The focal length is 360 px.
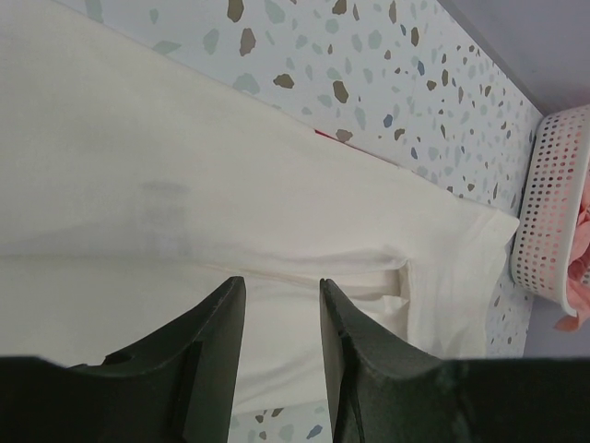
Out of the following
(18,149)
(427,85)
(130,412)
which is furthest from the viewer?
(427,85)

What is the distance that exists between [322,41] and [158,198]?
18.8 centimetres

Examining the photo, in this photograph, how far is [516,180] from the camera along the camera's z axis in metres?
0.58

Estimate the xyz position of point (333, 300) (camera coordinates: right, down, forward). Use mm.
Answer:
(10, 24, 113)

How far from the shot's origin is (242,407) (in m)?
0.29

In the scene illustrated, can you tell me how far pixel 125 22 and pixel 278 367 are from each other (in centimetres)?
27.4

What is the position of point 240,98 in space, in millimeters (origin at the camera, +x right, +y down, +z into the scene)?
(-44, -91, 258)

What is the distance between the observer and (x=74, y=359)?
21.0 cm

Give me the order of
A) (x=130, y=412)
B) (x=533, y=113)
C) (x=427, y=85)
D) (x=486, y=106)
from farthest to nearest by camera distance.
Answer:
(x=533, y=113) > (x=486, y=106) > (x=427, y=85) > (x=130, y=412)

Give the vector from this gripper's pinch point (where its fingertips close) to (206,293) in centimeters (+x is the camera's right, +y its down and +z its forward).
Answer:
(-6.0, 2.5, 11.1)

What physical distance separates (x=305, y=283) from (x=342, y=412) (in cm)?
24.4

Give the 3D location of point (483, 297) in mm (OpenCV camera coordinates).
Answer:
(283, 113, 553)

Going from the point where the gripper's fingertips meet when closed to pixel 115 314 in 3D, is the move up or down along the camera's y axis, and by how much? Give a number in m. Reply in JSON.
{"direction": "down", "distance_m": 0.031}

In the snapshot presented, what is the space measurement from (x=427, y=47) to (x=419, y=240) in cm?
21.5

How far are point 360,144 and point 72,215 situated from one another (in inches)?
9.62

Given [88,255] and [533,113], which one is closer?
[88,255]

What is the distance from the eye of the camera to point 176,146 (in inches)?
9.19

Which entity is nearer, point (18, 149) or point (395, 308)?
point (18, 149)

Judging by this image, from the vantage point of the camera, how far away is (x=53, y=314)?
201 millimetres

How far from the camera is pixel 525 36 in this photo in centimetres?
46.5

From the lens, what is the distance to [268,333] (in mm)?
298

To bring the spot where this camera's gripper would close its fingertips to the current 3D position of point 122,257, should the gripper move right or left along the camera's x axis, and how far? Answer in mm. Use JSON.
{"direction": "left", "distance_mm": 102}

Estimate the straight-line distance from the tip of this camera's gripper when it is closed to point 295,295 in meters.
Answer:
0.17

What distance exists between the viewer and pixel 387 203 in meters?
0.38

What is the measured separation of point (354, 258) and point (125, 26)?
26.0cm

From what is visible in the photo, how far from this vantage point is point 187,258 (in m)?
0.25

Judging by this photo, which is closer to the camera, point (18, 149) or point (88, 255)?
point (18, 149)
